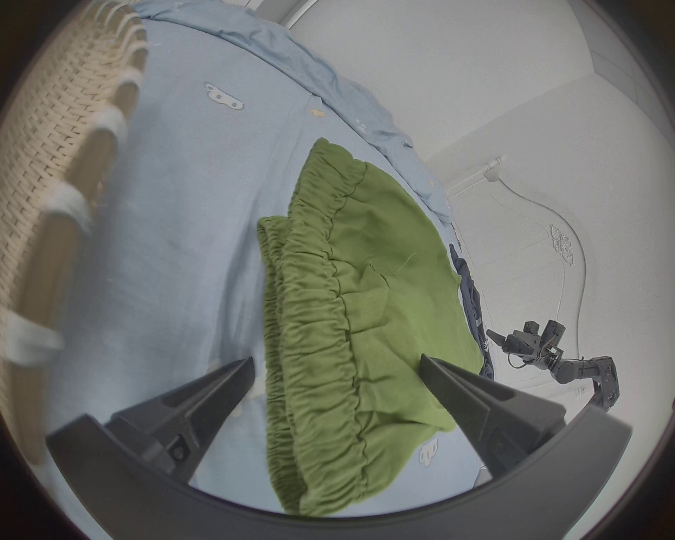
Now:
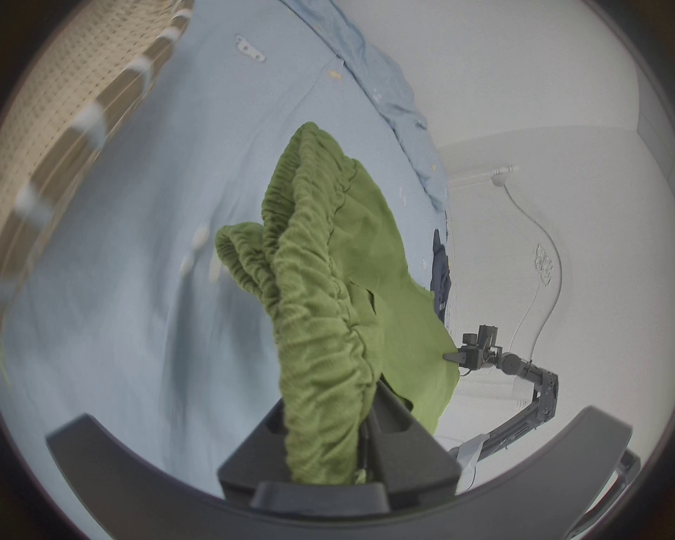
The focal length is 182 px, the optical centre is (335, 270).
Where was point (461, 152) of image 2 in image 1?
[447, 160]
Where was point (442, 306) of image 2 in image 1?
[478, 322]
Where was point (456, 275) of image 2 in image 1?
[481, 284]
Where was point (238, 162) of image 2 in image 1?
[237, 242]
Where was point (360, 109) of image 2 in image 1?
[352, 143]
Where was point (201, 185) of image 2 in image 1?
[190, 291]
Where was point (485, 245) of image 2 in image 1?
[500, 244]
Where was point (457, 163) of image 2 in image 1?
[446, 171]
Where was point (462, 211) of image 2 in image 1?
[467, 216]
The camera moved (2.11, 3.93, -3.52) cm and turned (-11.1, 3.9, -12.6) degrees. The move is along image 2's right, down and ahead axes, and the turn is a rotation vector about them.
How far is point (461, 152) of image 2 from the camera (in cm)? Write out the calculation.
Same point in image 1: (447, 160)
Lens distortion: too large to triangulate
Depth by eye ≈ 120.6 cm
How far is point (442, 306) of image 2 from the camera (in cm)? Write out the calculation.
Same point in image 1: (478, 322)
Lens distortion: too large to triangulate
Depth by eye ≈ 67.7 cm
